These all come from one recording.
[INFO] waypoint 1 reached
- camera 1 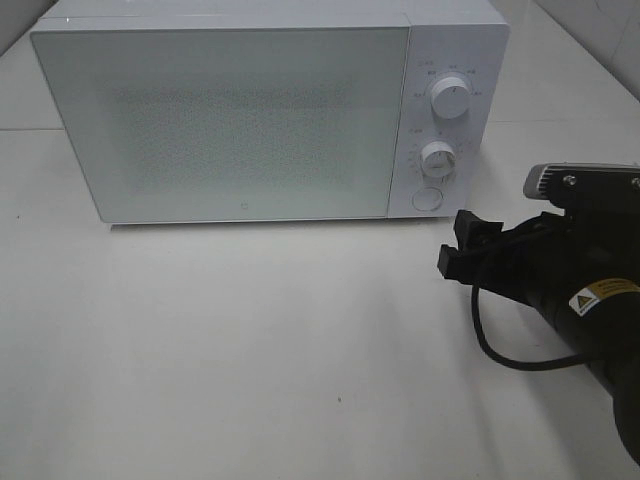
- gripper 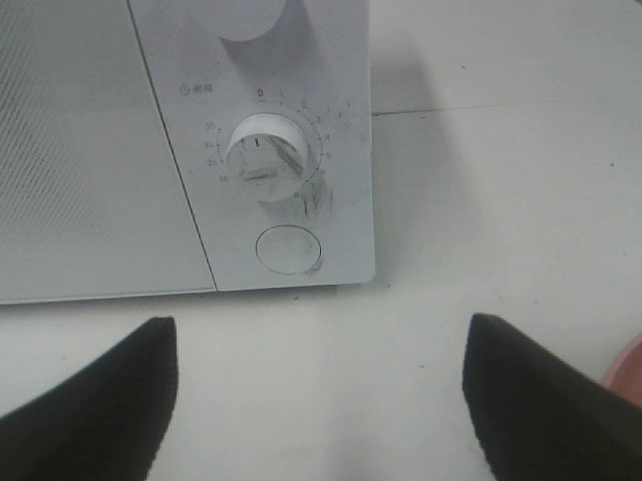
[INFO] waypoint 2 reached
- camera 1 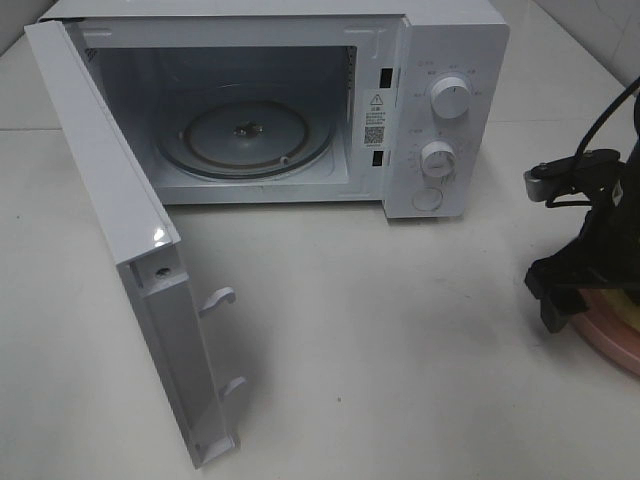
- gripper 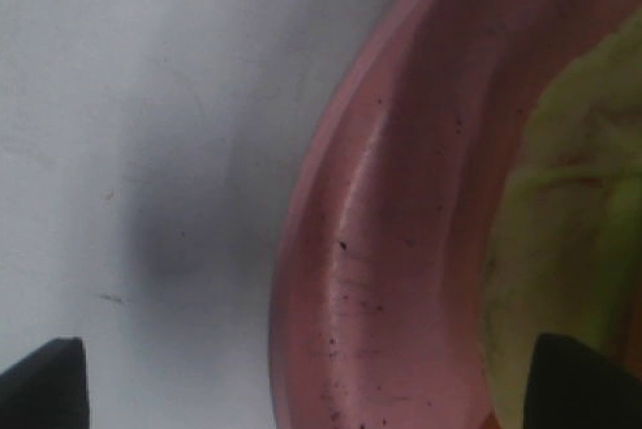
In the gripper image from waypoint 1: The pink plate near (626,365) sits 17 centimeters from the gripper's fingertips.
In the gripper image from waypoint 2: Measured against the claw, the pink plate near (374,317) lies right.
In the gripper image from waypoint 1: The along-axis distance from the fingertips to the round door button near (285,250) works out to 15 centimeters.
